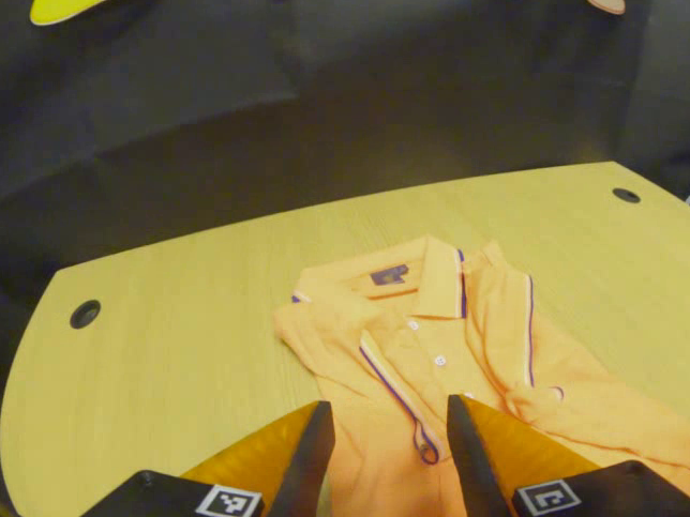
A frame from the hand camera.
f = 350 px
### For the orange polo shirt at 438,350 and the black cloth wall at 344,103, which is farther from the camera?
the black cloth wall

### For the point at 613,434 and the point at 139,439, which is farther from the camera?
the point at 139,439

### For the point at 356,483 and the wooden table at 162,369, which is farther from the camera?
the wooden table at 162,369

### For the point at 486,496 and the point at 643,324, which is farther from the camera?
the point at 643,324

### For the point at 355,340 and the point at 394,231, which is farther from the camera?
the point at 394,231

